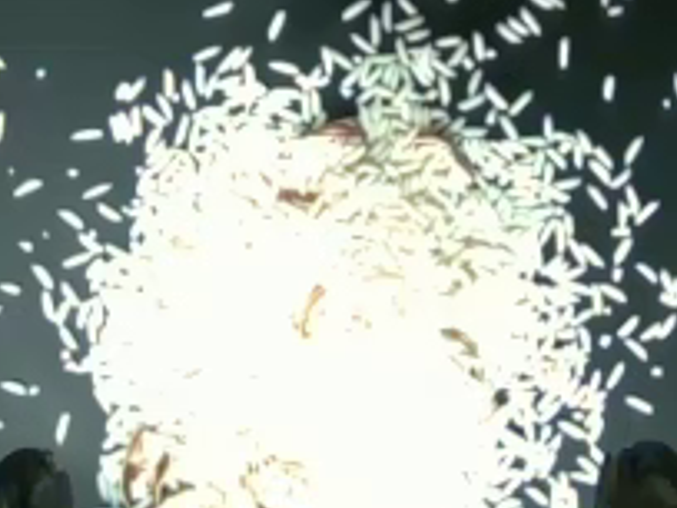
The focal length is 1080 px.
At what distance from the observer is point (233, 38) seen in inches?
9.24

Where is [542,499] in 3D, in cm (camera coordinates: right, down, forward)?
(4.5, 5.3, 24.7)

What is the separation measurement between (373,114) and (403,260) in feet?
0.11

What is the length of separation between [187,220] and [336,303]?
37 mm

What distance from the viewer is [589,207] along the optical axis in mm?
241

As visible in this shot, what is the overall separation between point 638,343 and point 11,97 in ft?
0.49

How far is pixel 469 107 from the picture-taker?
237mm

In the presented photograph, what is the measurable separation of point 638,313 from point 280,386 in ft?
0.27

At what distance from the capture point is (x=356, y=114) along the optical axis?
236 mm

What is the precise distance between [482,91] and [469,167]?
0.02 m

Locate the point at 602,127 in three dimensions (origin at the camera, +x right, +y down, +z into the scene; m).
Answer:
(0.059, -0.028, 0.239)

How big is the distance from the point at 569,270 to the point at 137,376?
0.10 meters

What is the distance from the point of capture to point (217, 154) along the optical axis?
0.24m

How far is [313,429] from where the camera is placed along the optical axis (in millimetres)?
240

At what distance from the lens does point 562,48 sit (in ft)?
0.78

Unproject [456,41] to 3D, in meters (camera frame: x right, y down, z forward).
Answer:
(0.026, -0.047, 0.236)

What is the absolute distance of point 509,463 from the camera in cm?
24.5

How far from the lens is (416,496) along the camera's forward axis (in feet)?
0.80
